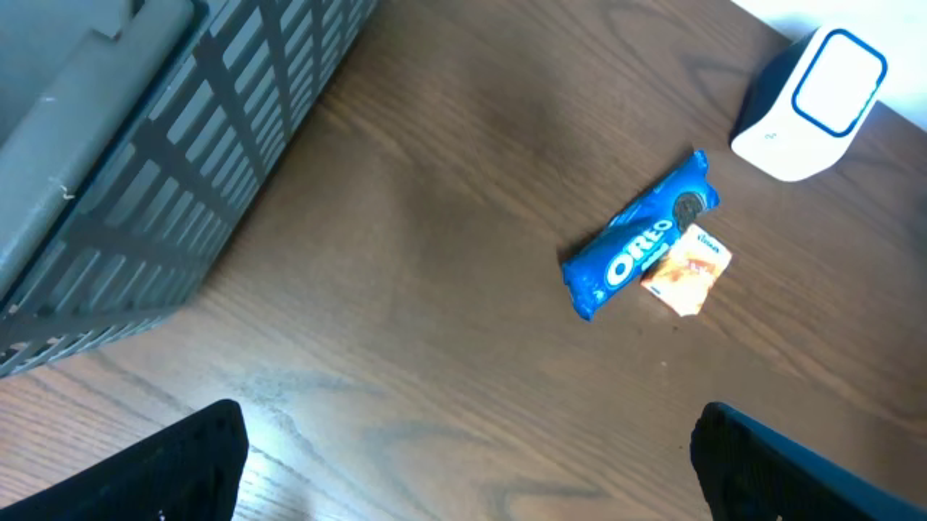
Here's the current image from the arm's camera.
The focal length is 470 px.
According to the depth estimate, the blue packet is 41.3cm from the camera.
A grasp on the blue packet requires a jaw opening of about 5.3cm.
